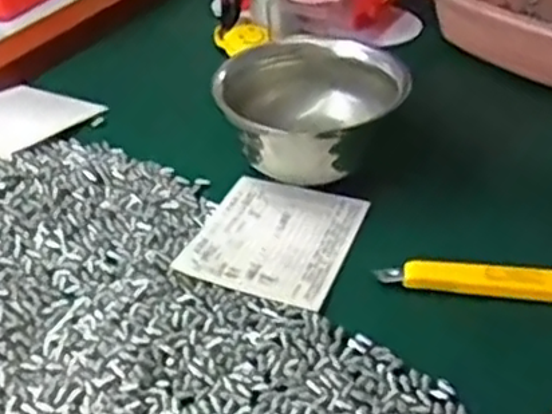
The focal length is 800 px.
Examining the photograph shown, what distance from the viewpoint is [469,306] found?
44.8cm

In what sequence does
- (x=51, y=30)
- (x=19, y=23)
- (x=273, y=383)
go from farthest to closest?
(x=51, y=30) → (x=19, y=23) → (x=273, y=383)

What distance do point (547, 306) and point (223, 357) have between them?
0.602ft

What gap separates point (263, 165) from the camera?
1.655 ft

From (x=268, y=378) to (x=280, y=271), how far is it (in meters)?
0.080

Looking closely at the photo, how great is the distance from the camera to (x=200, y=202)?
1.701 feet

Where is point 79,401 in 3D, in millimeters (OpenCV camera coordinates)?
(-95, 94, 390)

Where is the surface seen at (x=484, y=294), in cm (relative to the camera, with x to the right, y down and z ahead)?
(11.7, 4.9, 44.2)

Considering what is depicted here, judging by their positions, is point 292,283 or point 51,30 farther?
point 51,30

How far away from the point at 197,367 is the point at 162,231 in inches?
4.50

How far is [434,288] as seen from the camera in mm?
444

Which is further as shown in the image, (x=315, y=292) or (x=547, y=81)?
(x=547, y=81)

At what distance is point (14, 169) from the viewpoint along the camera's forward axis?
517mm

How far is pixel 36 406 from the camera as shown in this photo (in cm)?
39.0

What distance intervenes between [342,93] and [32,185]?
0.705 feet

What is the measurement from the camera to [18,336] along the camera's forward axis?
0.428 m

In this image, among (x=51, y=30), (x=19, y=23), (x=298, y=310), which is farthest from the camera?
(x=51, y=30)

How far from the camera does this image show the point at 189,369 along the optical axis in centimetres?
40.6

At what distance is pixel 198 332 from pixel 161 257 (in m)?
0.067

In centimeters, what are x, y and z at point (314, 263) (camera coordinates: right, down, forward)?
(2.3, 3.3, 46.9)

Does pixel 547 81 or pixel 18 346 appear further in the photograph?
pixel 547 81

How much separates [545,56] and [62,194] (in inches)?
14.22

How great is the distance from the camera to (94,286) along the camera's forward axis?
1.508 ft
